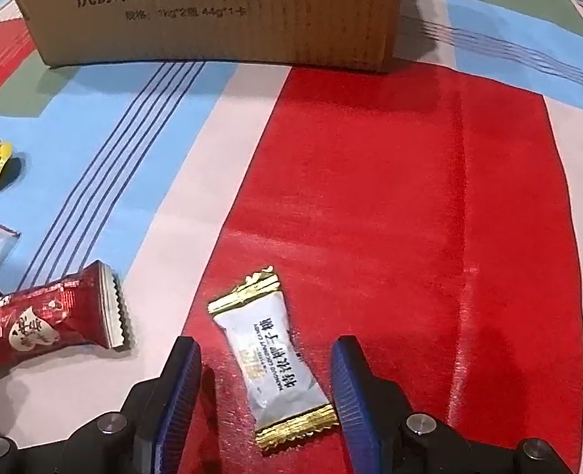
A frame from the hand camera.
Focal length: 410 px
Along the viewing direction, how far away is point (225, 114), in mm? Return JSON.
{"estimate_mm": 196}
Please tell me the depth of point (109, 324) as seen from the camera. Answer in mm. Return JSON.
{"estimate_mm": 131}
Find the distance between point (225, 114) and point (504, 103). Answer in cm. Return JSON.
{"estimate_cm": 15.9}
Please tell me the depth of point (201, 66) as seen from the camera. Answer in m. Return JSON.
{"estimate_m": 0.220}
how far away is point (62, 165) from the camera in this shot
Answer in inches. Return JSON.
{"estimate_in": 7.1}
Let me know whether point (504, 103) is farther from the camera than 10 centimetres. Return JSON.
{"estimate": true}
